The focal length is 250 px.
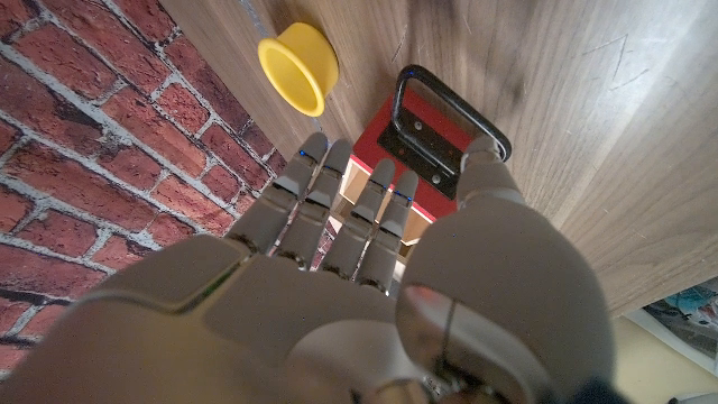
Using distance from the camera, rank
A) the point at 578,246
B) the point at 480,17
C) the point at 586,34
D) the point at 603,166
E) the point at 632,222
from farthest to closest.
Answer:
the point at 578,246 > the point at 632,222 > the point at 603,166 > the point at 480,17 > the point at 586,34

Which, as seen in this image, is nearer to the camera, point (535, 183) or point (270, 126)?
point (535, 183)

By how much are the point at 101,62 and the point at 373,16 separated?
0.464 m

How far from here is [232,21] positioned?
0.334 meters

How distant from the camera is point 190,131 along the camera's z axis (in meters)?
0.515

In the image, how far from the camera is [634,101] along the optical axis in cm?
15.0

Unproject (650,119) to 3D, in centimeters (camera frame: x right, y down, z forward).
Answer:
(17.5, -5.1, 15.2)

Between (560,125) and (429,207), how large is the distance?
0.110 metres

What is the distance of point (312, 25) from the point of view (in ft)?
0.839

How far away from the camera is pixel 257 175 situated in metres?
0.660

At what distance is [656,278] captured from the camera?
24.5cm

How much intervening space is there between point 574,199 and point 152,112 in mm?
647

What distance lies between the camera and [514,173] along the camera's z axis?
0.248 m

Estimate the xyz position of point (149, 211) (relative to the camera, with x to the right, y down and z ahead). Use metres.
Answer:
(-0.430, 0.002, 0.502)

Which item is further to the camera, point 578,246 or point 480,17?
point 578,246

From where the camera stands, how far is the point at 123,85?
16.56 inches

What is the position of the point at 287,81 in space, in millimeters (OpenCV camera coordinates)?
(-89, -141, 294)

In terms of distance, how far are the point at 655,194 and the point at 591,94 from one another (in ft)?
0.307

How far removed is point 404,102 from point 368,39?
6.1cm

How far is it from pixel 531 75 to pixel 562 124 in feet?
0.142

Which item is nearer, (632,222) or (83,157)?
(632,222)

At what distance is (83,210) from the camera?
1.405 feet

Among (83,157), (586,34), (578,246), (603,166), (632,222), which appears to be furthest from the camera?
(83,157)
